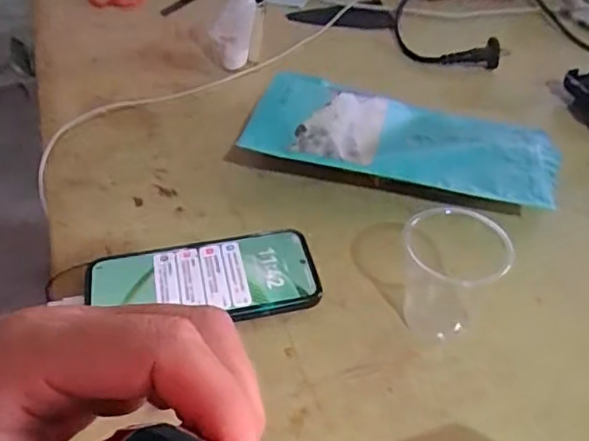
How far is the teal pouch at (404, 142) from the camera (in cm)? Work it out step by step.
Opposite edges: (252, 109), (557, 170)
True size ≈ 28.3 cm
Size in pixels = √((557 - 252)² + (170 - 109)²) = 311 px
Focal length ≈ 600 px
Depth = focal length × true size / size in pixels = 600 × 28.3 / 311 = 54.6 cm
